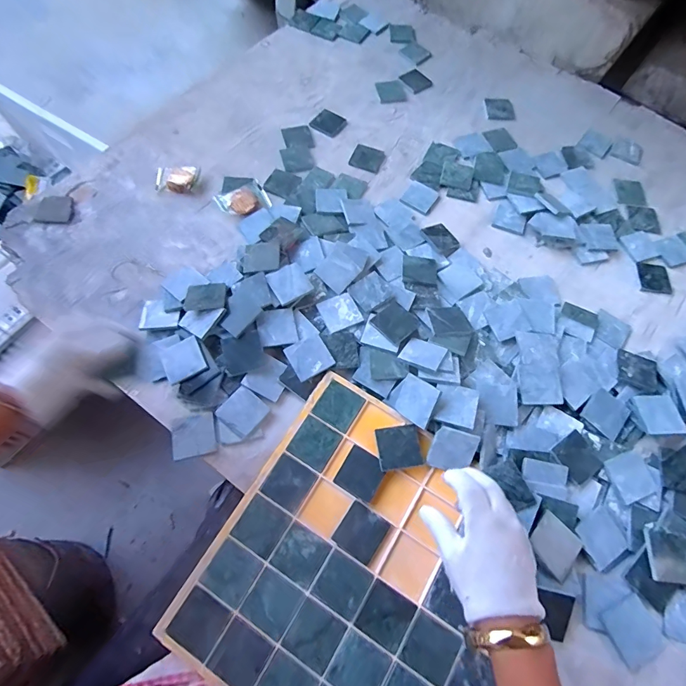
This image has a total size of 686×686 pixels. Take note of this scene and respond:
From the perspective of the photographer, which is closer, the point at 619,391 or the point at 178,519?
the point at 619,391

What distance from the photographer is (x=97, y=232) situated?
626mm

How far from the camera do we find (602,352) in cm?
54.7

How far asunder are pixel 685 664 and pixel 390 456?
0.36 m

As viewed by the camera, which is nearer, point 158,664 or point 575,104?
point 158,664

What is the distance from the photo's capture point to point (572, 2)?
0.76 metres

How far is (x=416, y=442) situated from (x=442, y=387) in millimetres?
74

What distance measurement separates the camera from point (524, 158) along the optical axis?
0.72m

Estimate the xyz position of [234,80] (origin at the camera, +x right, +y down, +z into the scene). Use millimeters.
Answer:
(-208, -502, 771)

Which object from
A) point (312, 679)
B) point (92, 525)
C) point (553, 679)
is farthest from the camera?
point (92, 525)

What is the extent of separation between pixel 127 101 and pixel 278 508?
1646mm

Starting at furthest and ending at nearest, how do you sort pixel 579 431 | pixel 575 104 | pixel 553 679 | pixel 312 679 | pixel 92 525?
pixel 92 525, pixel 575 104, pixel 579 431, pixel 312 679, pixel 553 679

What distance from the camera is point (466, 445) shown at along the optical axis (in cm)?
45.8

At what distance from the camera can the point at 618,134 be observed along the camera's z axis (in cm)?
74.8

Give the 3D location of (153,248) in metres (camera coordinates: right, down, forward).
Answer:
(-0.286, -0.142, 0.607)

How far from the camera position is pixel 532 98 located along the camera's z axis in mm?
785

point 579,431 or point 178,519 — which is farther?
point 178,519

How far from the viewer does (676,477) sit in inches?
18.67

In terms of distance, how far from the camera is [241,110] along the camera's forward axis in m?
0.75

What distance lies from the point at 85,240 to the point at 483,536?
665 mm

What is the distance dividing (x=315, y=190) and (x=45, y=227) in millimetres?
418

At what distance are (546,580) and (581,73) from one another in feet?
3.11

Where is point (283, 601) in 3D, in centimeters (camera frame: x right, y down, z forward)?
(-6.1, 26.7, 41.7)
